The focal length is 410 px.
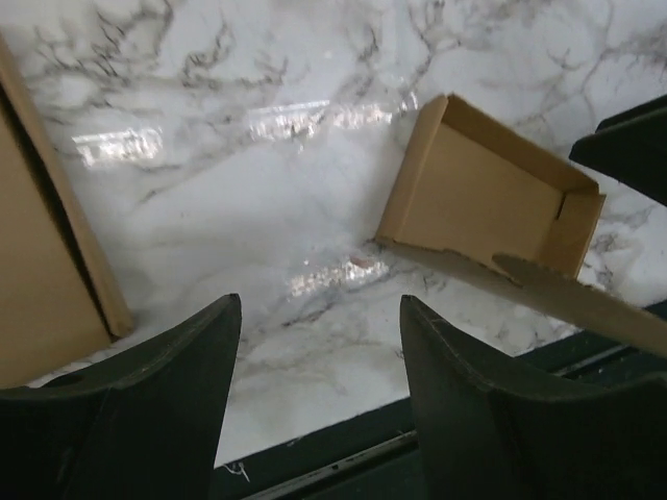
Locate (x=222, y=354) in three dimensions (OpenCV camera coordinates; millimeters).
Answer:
(-35, 31, 125)

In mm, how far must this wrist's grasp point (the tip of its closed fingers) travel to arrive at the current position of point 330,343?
87

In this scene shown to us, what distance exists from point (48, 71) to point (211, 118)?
0.066m

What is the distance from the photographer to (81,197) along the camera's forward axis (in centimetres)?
17.8

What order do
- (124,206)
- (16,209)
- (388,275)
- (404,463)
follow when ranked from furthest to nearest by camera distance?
1. (404,463)
2. (388,275)
3. (124,206)
4. (16,209)

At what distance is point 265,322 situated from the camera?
215mm

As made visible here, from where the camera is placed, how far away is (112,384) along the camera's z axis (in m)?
0.070

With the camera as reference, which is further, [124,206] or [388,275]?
[388,275]

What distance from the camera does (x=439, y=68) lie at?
23.5 centimetres

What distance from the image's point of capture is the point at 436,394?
0.313 ft

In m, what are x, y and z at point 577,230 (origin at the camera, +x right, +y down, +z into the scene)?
(0.158, -0.016, 0.264)

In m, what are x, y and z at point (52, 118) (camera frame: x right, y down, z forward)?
(-0.120, -0.058, 0.170)

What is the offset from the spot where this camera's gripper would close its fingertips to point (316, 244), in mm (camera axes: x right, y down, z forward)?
(-4, -25, 71)

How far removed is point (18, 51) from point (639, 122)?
0.286 meters

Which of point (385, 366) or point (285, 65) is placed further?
point (385, 366)

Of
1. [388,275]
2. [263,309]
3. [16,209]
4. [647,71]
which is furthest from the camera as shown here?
[647,71]

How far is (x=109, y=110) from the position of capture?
17.8cm

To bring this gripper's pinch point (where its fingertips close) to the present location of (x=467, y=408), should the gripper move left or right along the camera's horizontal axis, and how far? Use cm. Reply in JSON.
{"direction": "right", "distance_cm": 3.0}

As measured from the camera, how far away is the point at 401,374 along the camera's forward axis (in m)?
0.251

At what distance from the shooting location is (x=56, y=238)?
0.149 meters

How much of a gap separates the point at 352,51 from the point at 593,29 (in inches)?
7.22

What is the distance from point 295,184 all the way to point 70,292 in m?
0.111

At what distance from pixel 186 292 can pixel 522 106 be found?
233mm

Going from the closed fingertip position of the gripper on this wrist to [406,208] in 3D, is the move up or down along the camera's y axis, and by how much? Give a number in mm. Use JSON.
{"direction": "up", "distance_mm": 43}

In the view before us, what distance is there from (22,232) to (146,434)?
0.365 feet

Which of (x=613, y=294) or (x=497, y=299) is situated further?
(x=613, y=294)

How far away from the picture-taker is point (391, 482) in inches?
10.18
